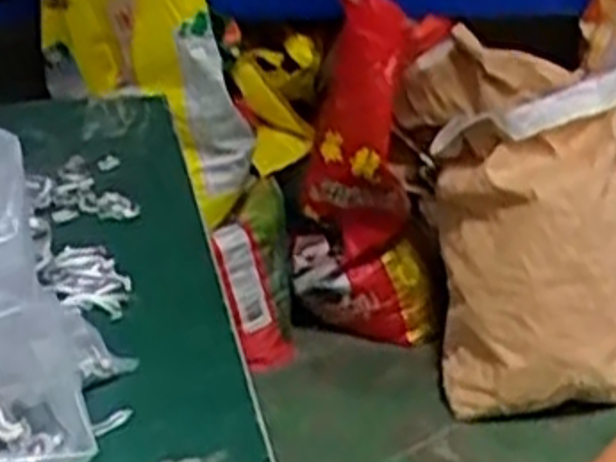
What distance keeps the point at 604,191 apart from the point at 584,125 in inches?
4.18

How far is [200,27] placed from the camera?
1.60 metres

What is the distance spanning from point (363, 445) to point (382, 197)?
42.5 centimetres

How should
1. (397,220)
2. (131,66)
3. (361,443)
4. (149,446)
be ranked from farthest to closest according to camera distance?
(397,220) > (361,443) > (131,66) > (149,446)

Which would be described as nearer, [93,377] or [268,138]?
[93,377]

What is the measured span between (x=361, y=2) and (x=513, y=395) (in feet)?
2.16

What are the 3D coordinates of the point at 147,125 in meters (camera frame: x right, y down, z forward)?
(-0.122, -0.080, 0.832)

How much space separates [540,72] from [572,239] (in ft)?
0.89

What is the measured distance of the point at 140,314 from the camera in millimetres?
605

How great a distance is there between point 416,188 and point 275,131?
0.872 feet

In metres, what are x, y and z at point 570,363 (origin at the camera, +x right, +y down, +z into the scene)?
(0.403, 0.203, 1.664)

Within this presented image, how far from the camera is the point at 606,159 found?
168.9 cm

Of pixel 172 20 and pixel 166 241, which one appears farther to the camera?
pixel 172 20

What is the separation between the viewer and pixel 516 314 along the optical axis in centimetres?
167.1

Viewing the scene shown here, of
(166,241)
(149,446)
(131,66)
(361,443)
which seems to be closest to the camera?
(149,446)

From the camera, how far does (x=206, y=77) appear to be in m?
1.61

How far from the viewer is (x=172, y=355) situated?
22.43 inches

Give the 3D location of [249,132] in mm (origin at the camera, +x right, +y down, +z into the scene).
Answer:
(-96, -159, 1775)

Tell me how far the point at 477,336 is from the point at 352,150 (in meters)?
0.35

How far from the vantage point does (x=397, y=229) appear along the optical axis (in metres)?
1.87

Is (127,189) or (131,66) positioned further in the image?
(131,66)

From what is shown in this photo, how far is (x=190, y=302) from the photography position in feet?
2.02

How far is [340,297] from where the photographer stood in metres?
1.92
